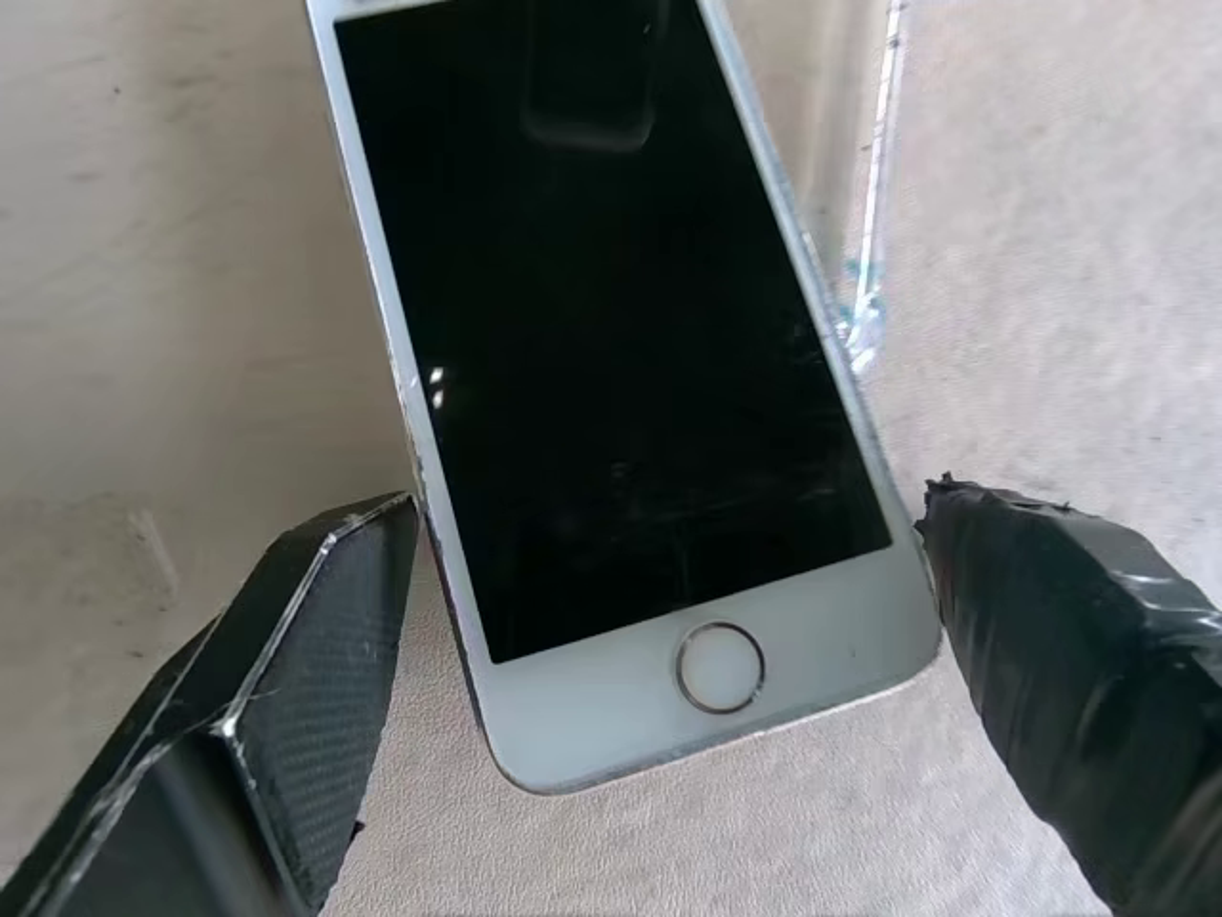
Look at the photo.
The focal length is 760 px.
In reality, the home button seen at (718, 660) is 10 mm wide.
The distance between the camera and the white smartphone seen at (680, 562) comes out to 89 mm.
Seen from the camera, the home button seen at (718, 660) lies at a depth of 87 mm.
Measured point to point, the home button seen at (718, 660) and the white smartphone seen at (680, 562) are 12 mm apart.
